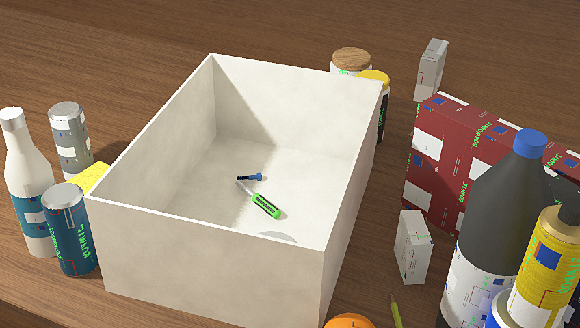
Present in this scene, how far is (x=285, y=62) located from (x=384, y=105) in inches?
75.70

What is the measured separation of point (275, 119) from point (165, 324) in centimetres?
42.7

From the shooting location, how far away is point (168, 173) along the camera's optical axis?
957 millimetres

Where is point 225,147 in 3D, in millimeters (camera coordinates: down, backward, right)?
(-29, -1106, -117)

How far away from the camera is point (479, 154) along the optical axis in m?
0.836

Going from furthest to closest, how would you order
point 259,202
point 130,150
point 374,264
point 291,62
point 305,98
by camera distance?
1. point 291,62
2. point 305,98
3. point 259,202
4. point 374,264
5. point 130,150

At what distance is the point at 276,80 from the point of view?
1.030 meters

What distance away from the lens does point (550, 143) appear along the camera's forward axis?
803mm

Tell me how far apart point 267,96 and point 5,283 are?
0.500 m

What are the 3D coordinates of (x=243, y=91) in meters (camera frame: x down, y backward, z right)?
(-0.126, -1.063, -0.082)

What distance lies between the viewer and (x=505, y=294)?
661 millimetres

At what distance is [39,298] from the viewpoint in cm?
82.5

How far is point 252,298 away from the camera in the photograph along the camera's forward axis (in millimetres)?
754

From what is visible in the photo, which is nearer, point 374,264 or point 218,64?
point 374,264

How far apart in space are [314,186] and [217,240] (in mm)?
341

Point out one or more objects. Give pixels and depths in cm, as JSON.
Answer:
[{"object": "screwdriver", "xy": [260, 201], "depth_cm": 96.7}, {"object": "bottle", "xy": [27, 182], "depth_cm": 80.1}, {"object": "can", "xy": [70, 138], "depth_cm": 96.0}, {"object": "bolt", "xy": [251, 177], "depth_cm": 102.6}]

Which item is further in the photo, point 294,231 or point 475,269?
point 294,231

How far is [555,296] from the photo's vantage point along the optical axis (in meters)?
0.583
